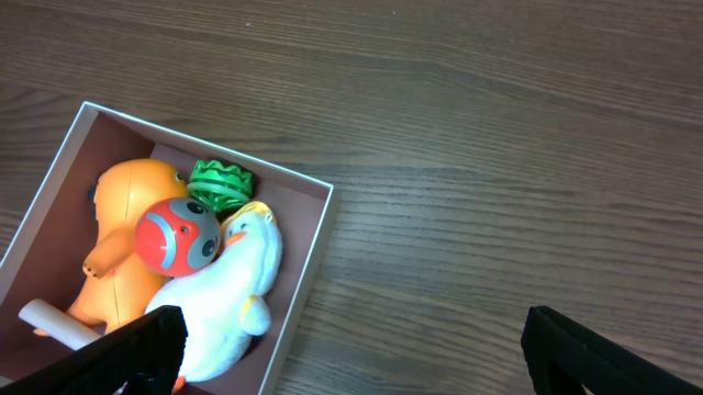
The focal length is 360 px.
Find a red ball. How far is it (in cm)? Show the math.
Location: (177, 234)
Opposite edges: (177, 198), (177, 275)
Span in pixels = 275 − 198 = 77 px
True span ≈ 5.4 cm
Distance from the camera = focal length × true span ÷ span in pixels = 360 × 5.4 ÷ 77 = 25.2 cm
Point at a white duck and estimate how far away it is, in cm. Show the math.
Location: (215, 295)
Opposite edges: (195, 273), (260, 334)
Span in pixels = √((260 − 195)² + (334 − 273)²) = 89 px
True span ≈ 6.3 cm
Distance from the camera = focal length × true span ÷ span in pixels = 360 × 6.3 ÷ 89 = 25.5 cm
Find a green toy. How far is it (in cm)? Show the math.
Location: (221, 187)
Opposite edges: (191, 174), (249, 198)
Span in pixels = √((249 − 191)² + (198 − 174)²) = 63 px
True span ≈ 4.8 cm
Distance from the camera = focal length × true span ÷ span in pixels = 360 × 4.8 ÷ 63 = 27.4 cm
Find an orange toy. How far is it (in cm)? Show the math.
Location: (143, 181)
Opposite edges: (106, 322), (151, 159)
Span in pixels = √((151 − 106)² + (322 − 159)²) = 169 px
True span ≈ 12.4 cm
Distance from the camera = focal length × true span ÷ span in pixels = 360 × 12.4 ÷ 169 = 26.4 cm
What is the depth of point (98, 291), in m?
0.25
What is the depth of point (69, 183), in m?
0.25
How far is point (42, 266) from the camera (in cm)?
25.1
